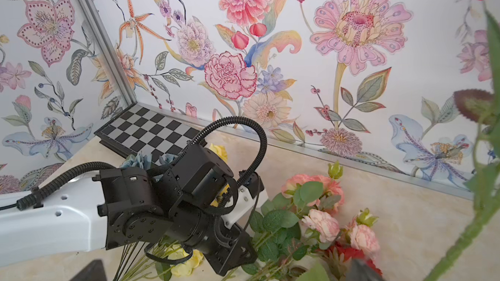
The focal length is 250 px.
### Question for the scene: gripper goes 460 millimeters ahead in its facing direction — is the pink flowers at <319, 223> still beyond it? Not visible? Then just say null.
no

